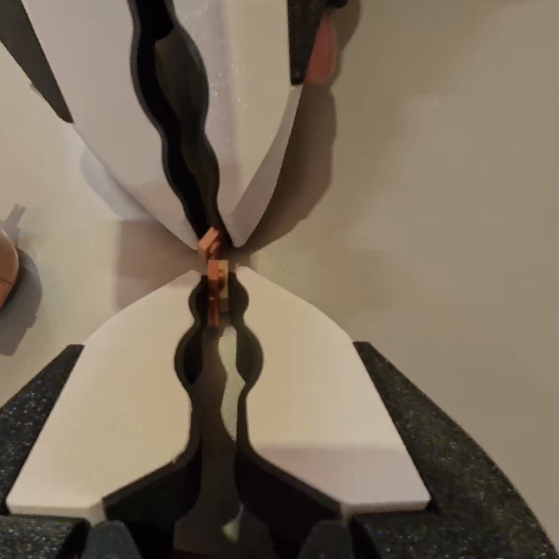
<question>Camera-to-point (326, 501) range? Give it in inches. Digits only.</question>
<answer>2.5</answer>
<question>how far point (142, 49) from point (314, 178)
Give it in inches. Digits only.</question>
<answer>3.0</answer>
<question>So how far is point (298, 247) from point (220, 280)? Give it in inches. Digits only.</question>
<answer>1.4</answer>
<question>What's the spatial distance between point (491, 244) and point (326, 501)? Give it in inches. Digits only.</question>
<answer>5.0</answer>
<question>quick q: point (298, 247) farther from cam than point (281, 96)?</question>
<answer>Yes.</answer>
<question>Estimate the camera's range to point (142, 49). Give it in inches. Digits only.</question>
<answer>4.3</answer>
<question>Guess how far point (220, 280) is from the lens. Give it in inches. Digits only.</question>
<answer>5.3</answer>
